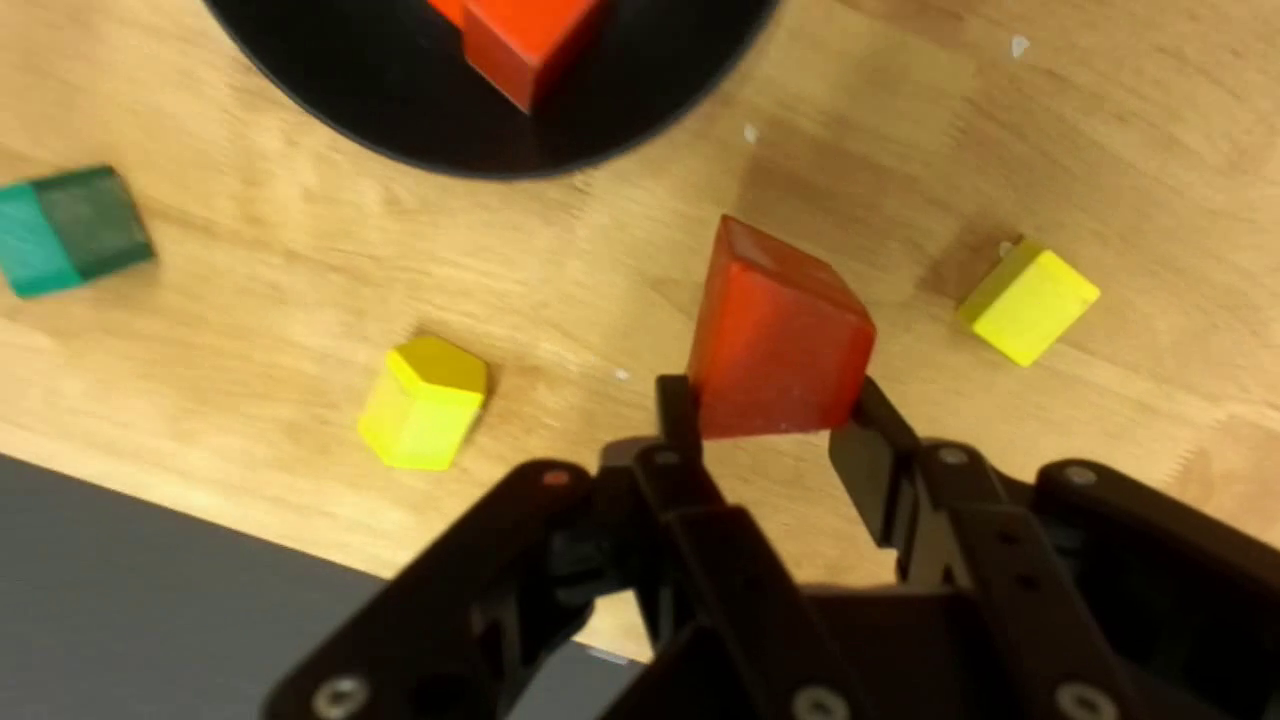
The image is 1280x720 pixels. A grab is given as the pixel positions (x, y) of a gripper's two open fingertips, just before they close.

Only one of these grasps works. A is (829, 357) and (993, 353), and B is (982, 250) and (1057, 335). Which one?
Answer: B

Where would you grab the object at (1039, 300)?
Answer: [[931, 298], [1106, 283]]

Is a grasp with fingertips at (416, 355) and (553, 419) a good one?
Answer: No

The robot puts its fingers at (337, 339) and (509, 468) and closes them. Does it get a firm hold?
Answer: Yes

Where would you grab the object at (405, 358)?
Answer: [[365, 358], [501, 424]]

